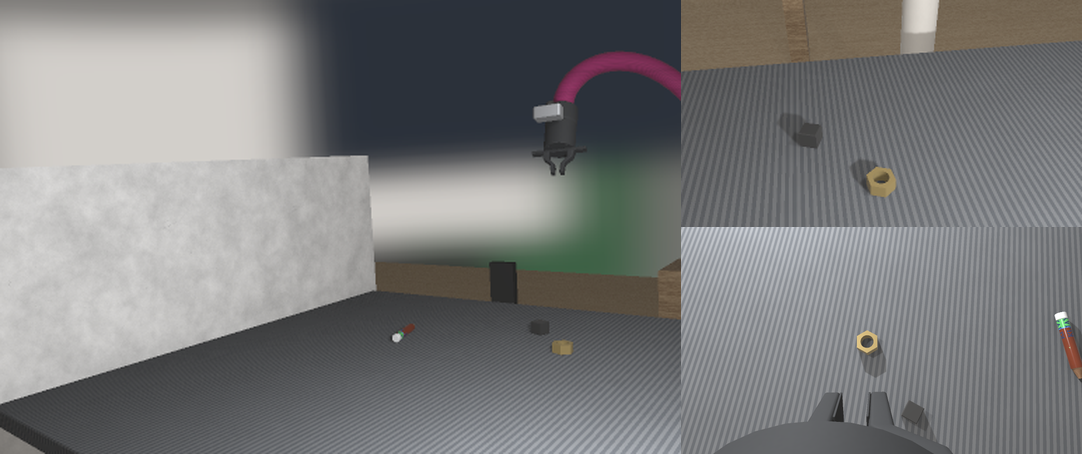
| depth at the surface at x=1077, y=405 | 39 cm |
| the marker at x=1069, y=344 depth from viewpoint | 40 cm |
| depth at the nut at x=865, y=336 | 42 cm |
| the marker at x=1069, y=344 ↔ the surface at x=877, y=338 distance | 30 cm |
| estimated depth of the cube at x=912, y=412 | 38 cm |
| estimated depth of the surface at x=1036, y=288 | 45 cm |
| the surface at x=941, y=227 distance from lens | 48 cm |
